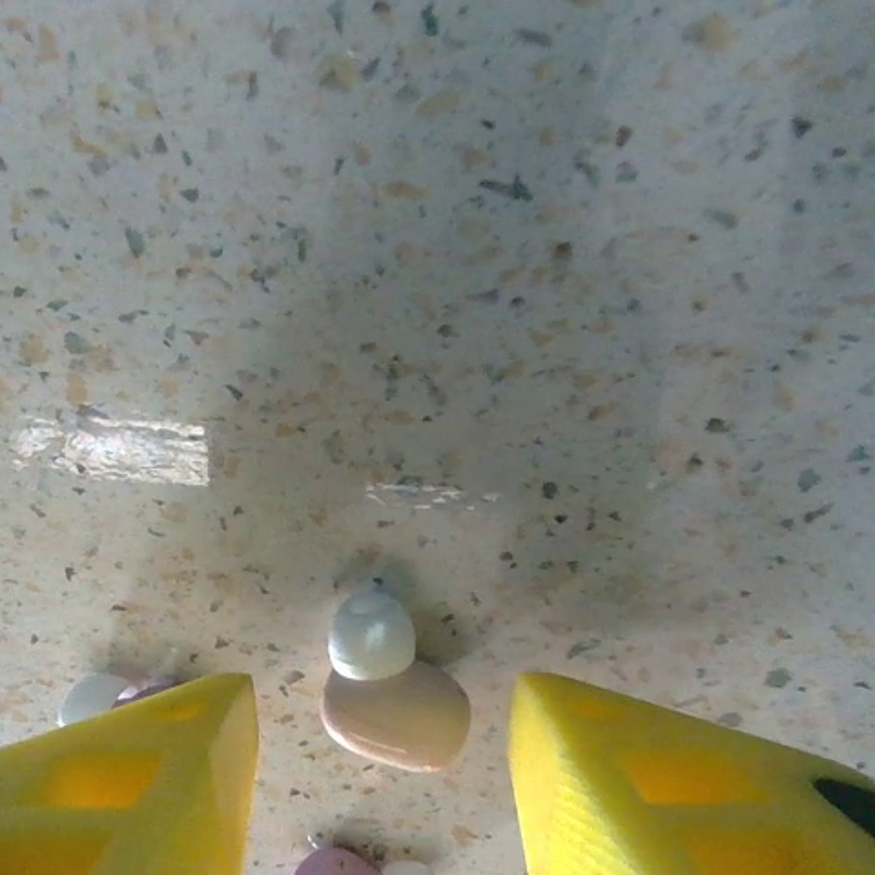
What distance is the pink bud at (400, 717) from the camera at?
0.089 meters
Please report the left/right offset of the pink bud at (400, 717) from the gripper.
0.002 meters to the right
